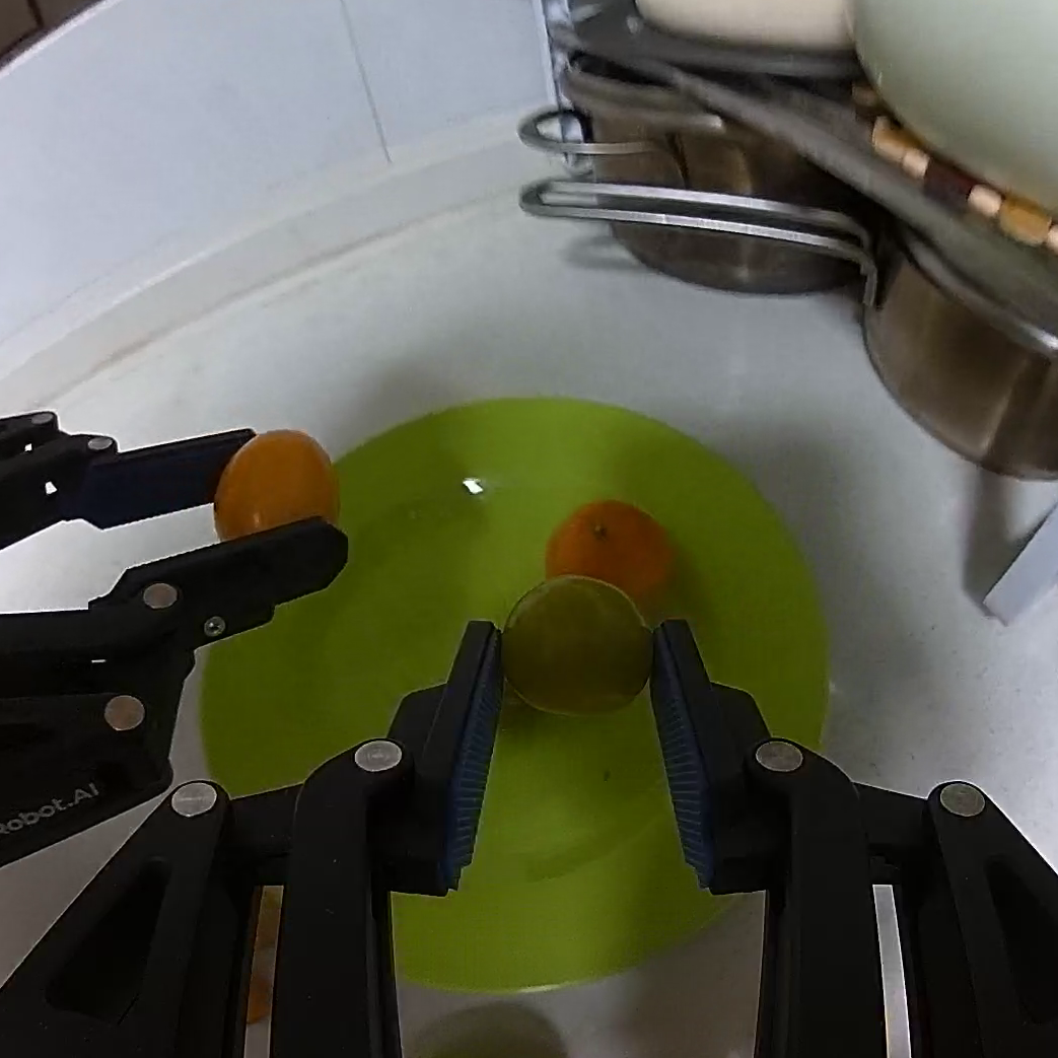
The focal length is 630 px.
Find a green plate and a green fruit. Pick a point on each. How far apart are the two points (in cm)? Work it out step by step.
Green plate: pixel (575, 887), depth ≈ 15.2 cm
Green fruit: pixel (575, 648), depth ≈ 11.0 cm
Gap in the image plane ≈ 8.8 cm
Depth gap = 15.2 - 11.0 = 4.2 cm
Total distance = √(gap in the image plane² + depth gap²) = √(8.8² + 4.2²) = 9.8 cm
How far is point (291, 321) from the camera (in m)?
0.364
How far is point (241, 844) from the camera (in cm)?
6.0
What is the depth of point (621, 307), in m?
0.327
